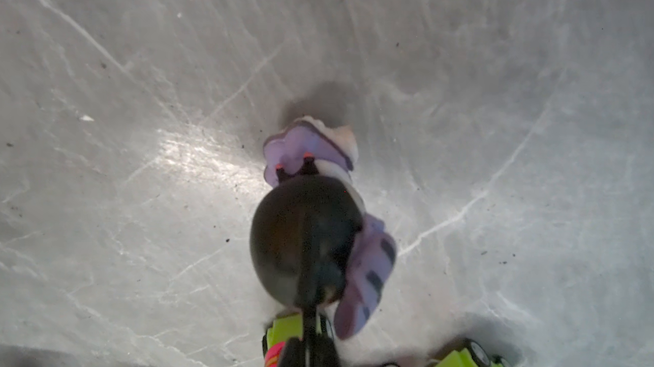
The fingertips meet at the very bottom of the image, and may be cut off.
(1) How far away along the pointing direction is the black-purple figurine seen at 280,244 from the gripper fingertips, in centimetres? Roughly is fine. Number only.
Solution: 1
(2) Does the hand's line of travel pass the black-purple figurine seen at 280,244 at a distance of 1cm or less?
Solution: No.
